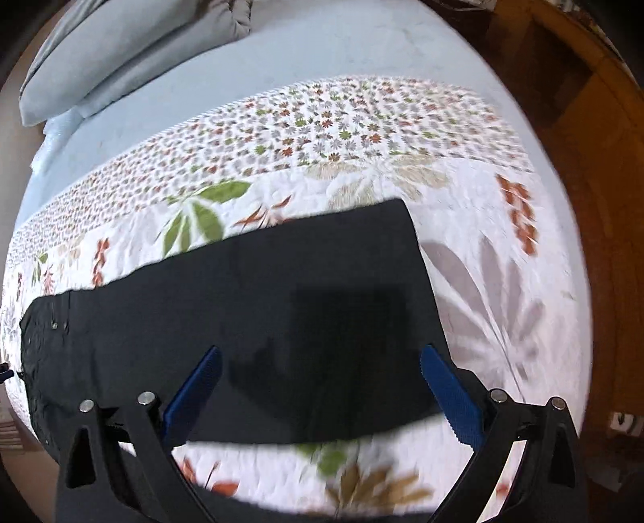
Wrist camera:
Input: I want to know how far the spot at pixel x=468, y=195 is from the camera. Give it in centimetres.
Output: 23.2 centimetres
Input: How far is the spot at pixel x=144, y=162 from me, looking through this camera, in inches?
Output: 13.1 inches
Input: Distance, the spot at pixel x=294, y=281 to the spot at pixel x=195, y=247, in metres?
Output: 0.137 metres
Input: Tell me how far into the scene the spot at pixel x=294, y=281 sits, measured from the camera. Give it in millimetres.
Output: 223 millimetres
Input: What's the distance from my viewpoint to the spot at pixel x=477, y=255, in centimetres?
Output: 21.6 centimetres
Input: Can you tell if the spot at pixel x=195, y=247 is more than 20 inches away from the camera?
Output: no
